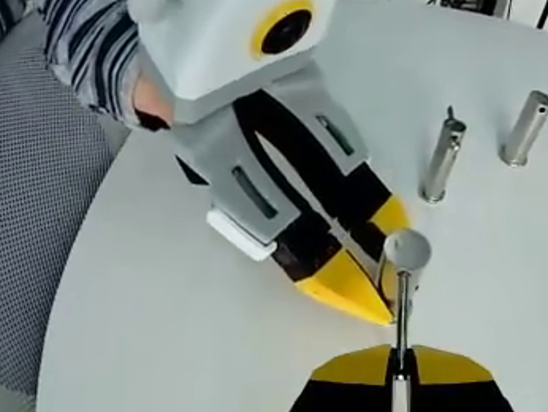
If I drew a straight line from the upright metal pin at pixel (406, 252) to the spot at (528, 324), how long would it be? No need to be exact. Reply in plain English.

Approximately 11 cm.

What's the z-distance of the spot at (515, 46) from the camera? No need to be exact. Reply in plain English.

I'd say 35 cm.

